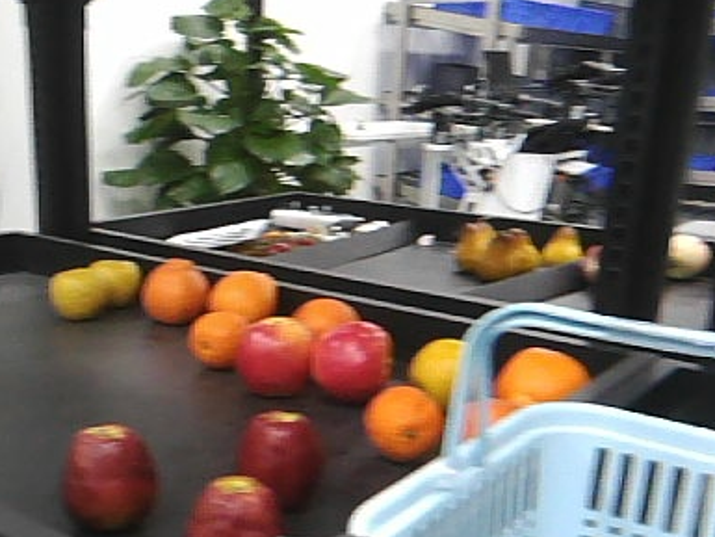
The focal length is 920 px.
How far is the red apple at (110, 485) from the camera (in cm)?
71.7
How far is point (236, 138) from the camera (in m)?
3.05
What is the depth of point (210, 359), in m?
1.15
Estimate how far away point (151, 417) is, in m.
0.99
